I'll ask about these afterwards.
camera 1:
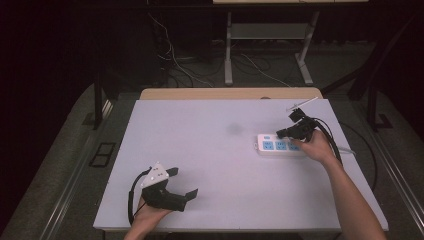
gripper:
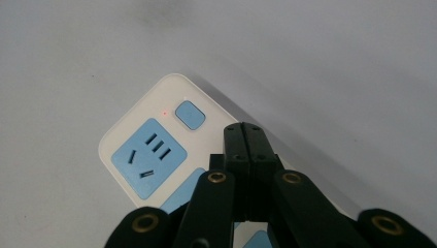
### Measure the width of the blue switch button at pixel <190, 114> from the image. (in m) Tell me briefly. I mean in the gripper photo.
Roughly 0.012 meters.

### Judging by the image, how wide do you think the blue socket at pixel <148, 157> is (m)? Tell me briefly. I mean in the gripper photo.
About 0.034 meters.

